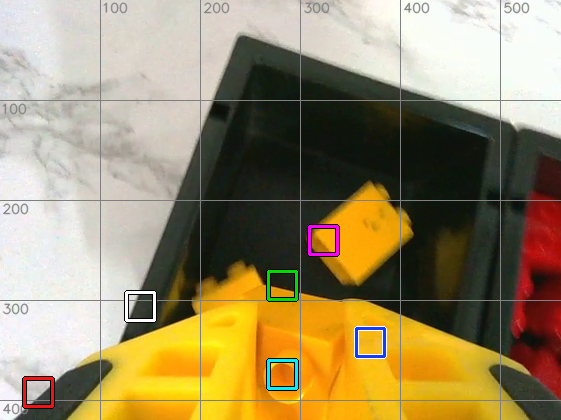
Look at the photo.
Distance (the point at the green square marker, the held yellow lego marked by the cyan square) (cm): 13.3
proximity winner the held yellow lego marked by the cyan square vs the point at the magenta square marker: held yellow lego marked by the cyan square
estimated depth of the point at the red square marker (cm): 20.2
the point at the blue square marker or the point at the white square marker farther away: point at the white square marker
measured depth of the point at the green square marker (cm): 21.8
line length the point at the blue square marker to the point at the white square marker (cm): 9.2
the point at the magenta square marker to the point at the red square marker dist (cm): 15.8
